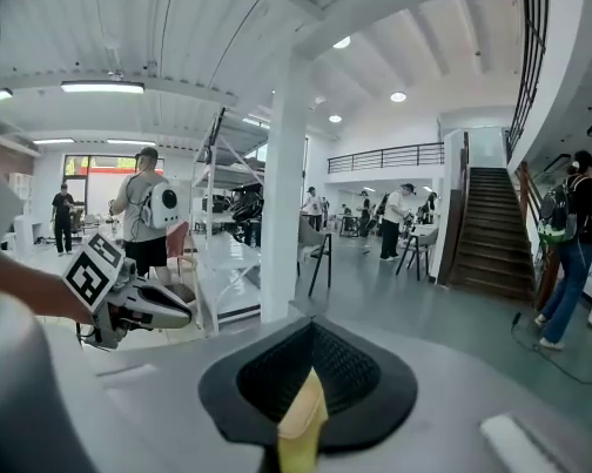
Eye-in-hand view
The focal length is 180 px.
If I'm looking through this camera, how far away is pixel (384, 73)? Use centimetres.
Estimated at 399.7 cm.
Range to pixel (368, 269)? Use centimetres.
Roughly 262.7 cm.
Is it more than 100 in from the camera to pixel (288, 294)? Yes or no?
No
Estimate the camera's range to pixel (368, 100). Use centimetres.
Close to 551.9 cm.
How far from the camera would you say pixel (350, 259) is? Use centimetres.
I'd estimate 311.1 cm.
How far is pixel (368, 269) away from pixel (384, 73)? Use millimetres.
The distance is about 6161 mm.
